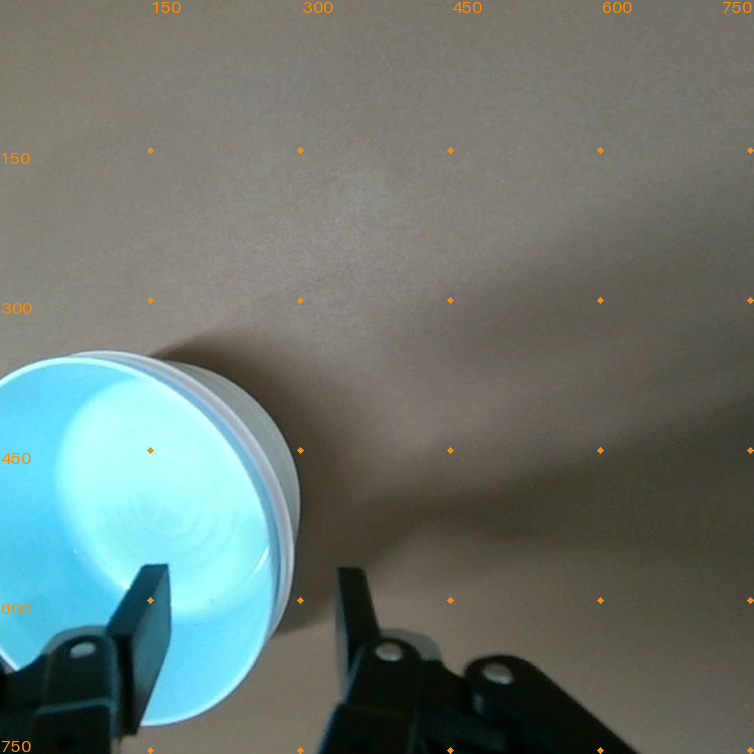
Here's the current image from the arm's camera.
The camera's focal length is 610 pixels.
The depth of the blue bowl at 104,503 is 0.24 meters.
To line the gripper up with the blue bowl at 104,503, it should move 0.06 meters to the left and 0.00 meters up.
